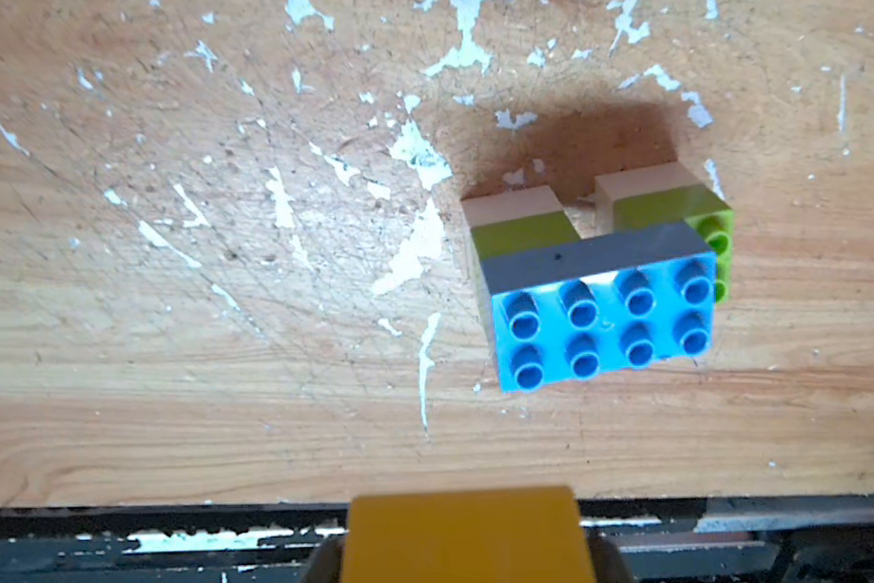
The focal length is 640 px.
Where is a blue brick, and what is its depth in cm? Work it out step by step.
Position in the image: (631, 284)
Edges: (489, 327), (714, 283)
Span in pixels = sqrt((714 - 489)^2 + (327 - 283)^2) = 229 px
Real span ≈ 6.3 cm
Distance from the camera = focal length * real span / span in pixels = 640 * 6.3 / 229 = 17.6 cm
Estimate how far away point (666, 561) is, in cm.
32.0
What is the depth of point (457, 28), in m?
0.199
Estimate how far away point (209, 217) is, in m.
0.211
